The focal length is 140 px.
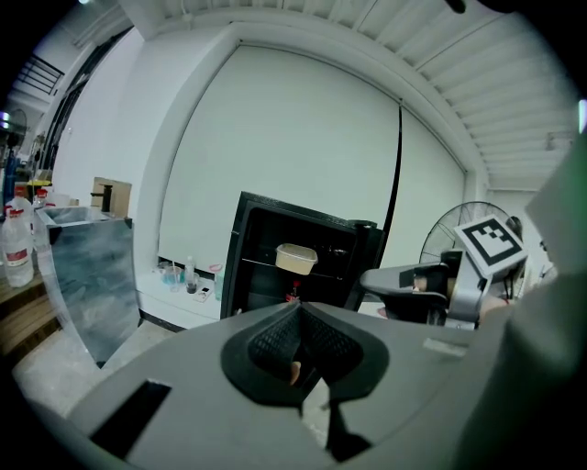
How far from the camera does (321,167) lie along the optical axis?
91.1 centimetres

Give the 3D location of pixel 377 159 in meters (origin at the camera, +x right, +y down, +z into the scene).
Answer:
(0.698, -0.636, 0.982)

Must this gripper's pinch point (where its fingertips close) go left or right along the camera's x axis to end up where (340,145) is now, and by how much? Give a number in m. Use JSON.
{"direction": "right", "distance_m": 0.340}

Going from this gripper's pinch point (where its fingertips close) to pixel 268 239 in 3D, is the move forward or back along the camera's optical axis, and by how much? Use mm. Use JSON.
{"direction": "forward", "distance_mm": 518}

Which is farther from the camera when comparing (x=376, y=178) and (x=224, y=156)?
(x=376, y=178)

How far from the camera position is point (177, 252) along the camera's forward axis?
0.827 metres

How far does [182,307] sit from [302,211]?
100.6 cm

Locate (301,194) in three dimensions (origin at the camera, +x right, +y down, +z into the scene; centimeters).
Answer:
(4.5, -27.3, 91.3)

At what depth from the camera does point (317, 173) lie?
2.993 ft

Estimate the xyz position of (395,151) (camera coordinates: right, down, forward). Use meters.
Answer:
(0.946, -0.782, 1.008)

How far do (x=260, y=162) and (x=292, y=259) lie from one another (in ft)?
2.483

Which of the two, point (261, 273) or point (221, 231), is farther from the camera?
point (221, 231)

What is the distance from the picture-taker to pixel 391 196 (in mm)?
1065

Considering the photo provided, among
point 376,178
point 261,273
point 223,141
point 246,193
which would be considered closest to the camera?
point 246,193

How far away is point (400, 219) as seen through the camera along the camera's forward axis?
1.068 m

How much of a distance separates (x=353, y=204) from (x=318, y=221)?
75.1 centimetres

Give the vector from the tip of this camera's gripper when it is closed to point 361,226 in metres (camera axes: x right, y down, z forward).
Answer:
(0.192, -0.078, 0.278)

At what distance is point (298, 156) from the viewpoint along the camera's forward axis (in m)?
0.874

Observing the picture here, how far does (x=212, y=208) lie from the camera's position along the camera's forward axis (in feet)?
2.714

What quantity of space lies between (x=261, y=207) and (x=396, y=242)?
125.8cm

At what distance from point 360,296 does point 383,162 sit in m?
1.179

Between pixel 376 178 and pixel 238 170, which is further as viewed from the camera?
pixel 376 178

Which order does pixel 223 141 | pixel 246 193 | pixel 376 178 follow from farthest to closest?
pixel 376 178, pixel 223 141, pixel 246 193

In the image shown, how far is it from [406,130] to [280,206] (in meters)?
1.688

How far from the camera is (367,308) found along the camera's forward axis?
1.218m

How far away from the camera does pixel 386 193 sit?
40.93 inches

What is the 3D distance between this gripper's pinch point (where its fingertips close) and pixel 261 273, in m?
0.610
